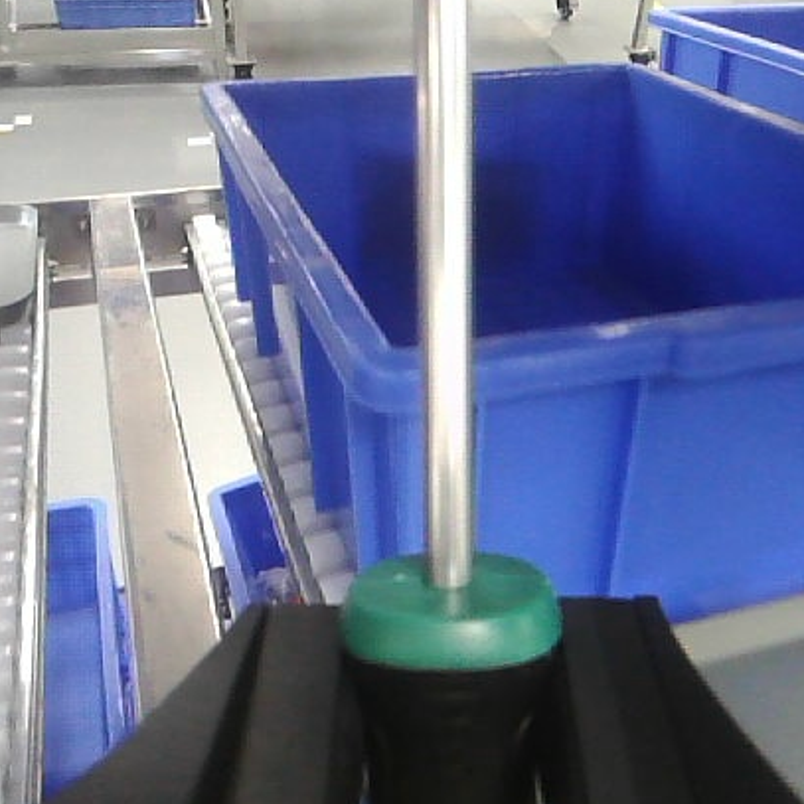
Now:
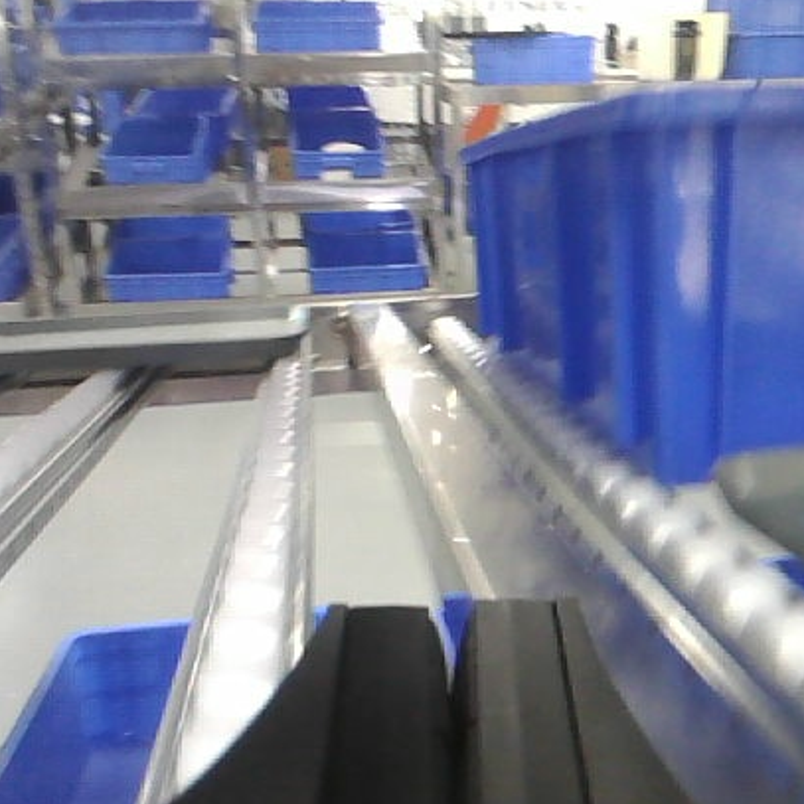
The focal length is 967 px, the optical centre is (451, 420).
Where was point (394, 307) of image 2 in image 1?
[145, 204]
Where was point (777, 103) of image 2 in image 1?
[520, 393]
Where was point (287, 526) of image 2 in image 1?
[4, 778]
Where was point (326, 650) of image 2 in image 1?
on the gripper
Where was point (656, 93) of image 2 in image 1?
[388, 384]
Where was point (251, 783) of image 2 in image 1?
on the gripper
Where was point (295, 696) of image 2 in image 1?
on the gripper
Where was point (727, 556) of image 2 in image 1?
out of view
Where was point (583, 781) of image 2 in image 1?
on the gripper
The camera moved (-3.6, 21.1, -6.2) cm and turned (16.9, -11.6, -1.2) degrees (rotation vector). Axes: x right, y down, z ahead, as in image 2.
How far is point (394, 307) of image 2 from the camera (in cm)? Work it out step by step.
Match in image 1: (145, 204)
Lens distortion: small
Without the rotation = (145, 204) rotated by (-16.9, 11.6, 1.2) degrees = (357, 493)
Shift in y = 493 − 307 = 186 px
Pixels from centre = 493 − 420 = 73 px
Depth = (focal length × move down − pixels from centre × move ahead) / shift = (967 × 21.1 − 73 × (-6.2)) / 186 = (20403.7 − (-452.6)) / 186 = 20856.3 / 186 = 112.1 cm
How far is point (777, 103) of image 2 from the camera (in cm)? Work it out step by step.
Match in image 1: (520, 393)
Lens distortion: small
Without the rotation = (520, 393) rotated by (-16.9, 11.6, 1.2) degrees = (728, 694)
Shift in y = 694 − 103 = 591 px
Pixels from centre = 694 − 420 = 274 px
Depth = (focal length × move down − pixels from centre × move ahead) / shift = (967 × 21.1 − 274 × (-6.2)) / 591 = (20403.7 − (-1698.8)) / 591 = 22102.5 / 591 = 37.4 cm
